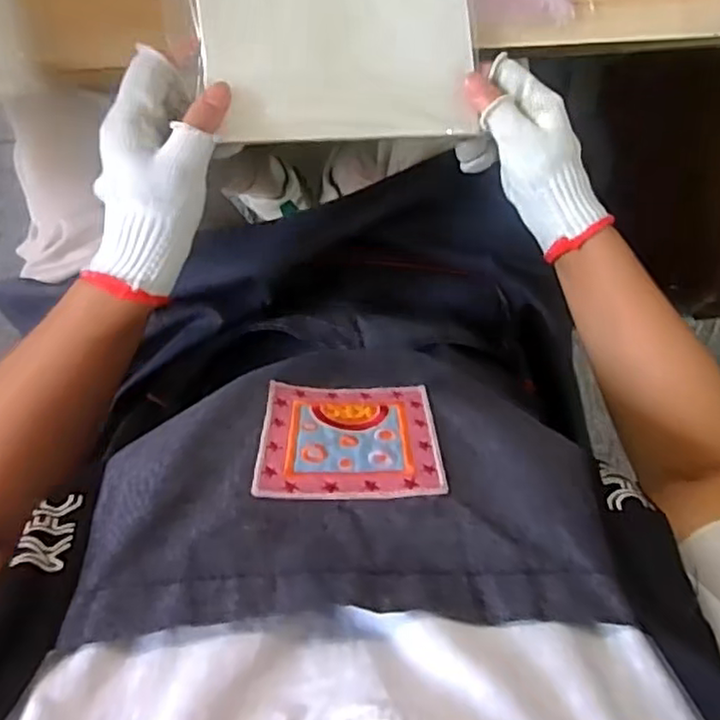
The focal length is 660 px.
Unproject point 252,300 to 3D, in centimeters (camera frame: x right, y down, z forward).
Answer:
(-8.4, -5.1, 52.7)

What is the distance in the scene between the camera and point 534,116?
42.1 cm

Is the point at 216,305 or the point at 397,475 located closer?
the point at 397,475

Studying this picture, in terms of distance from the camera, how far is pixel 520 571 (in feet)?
0.834

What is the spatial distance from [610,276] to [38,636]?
35.9cm

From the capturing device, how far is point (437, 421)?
0.327 meters

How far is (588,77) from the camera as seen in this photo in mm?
1039

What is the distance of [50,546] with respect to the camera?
263 mm

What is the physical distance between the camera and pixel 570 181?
41.7cm

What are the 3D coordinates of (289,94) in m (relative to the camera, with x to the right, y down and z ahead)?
(-0.044, -0.169, 0.396)

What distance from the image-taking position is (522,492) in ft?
0.930

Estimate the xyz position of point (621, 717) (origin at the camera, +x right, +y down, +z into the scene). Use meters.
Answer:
(0.078, 0.102, 0.213)

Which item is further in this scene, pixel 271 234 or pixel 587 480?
pixel 271 234

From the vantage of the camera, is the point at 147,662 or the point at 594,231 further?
the point at 594,231

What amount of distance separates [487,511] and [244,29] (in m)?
0.307

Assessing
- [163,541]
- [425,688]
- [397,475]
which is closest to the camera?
[425,688]

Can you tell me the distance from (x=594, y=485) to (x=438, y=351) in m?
0.178

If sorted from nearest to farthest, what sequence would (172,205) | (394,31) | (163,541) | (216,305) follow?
(163,541) → (172,205) → (394,31) → (216,305)

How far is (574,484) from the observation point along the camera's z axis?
28.9 cm

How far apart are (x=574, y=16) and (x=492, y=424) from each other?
32.0cm

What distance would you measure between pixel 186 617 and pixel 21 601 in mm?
56

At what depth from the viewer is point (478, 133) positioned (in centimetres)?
43.9

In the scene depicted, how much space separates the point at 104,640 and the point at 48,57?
351 millimetres
